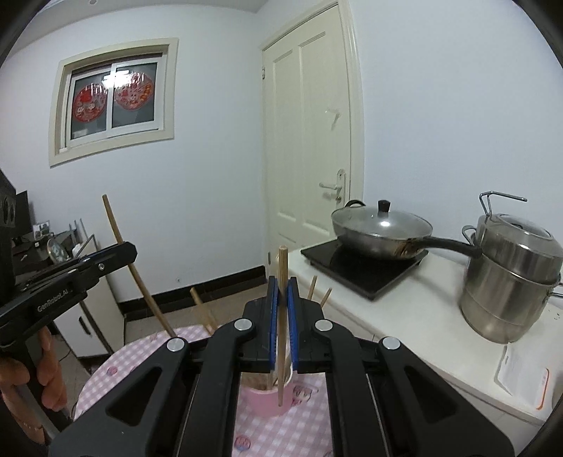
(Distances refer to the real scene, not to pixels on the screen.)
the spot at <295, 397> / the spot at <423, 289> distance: 0.4 m
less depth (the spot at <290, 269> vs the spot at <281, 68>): the spot at <290, 269>
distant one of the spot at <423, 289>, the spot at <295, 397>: the spot at <423, 289>
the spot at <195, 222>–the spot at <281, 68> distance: 1.3 m
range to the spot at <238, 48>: 1.3 m
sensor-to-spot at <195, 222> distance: 1.6 m
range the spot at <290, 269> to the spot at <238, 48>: 1.8 m
